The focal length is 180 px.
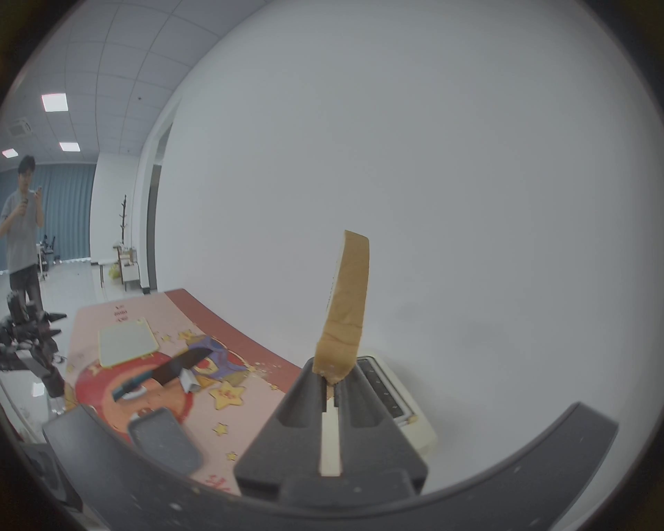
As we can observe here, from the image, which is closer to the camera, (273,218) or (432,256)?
(432,256)

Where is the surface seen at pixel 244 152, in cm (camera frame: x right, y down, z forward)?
(-27.8, -35.9, 48.3)

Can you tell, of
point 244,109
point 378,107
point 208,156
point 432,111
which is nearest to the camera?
point 432,111

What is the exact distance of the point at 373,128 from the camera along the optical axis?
1.019ft

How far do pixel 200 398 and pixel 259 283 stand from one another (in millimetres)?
337

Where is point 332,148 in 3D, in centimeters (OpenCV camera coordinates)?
(0.2, -25.7, 35.7)

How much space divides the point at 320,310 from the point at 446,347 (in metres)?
0.276

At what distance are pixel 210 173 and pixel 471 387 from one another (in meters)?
1.022

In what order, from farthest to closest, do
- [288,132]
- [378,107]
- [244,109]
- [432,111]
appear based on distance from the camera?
[244,109]
[288,132]
[378,107]
[432,111]

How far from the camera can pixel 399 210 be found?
1.020ft

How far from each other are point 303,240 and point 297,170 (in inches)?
6.98

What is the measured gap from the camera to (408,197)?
0.988ft

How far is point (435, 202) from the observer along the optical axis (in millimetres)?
279

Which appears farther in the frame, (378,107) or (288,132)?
(288,132)

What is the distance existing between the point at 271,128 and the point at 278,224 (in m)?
0.293

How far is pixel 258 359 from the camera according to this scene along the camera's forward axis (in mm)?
467

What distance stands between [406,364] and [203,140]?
3.575 ft

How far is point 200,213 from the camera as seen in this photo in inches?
25.18

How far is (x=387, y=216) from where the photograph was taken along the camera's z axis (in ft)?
1.061

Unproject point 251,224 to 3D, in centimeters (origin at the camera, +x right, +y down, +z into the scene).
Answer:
(-23.6, -12.0, 50.0)

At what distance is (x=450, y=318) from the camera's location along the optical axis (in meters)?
0.280

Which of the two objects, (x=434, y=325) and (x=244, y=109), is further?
(x=244, y=109)

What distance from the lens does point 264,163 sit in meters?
0.454
